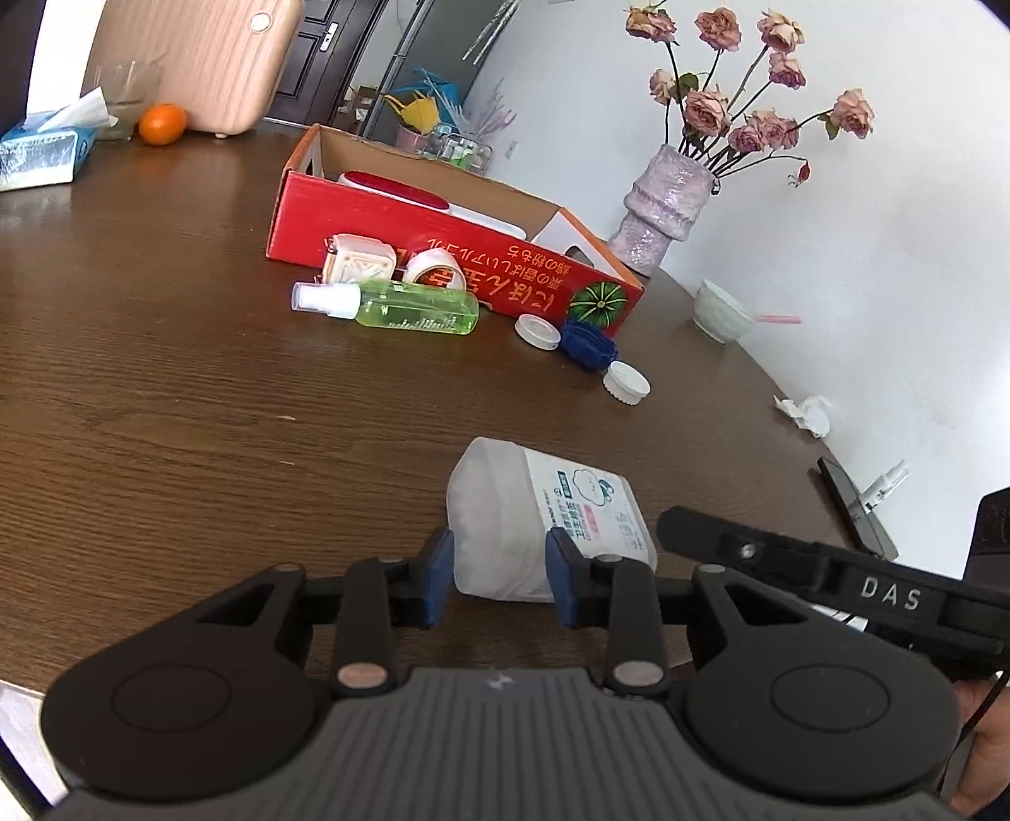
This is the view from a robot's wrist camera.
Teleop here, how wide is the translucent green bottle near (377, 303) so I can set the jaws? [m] I'd say 0.031 m.
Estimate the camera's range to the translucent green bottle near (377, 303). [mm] I'd say 286 mm.
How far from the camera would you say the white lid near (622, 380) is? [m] I'd say 0.376 m.
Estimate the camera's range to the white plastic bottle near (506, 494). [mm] I'd say 171 mm.
